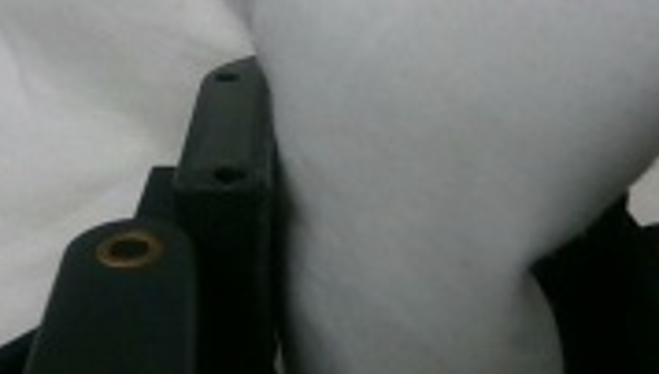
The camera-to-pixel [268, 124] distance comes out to 87 mm.
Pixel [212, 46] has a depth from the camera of 103 mm.
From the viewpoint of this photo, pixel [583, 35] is 68 mm away.
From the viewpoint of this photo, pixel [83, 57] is 117 mm away.
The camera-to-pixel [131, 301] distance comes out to 63 mm.
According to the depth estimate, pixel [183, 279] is 66 mm from the camera.
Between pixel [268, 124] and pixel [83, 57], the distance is 44 mm.
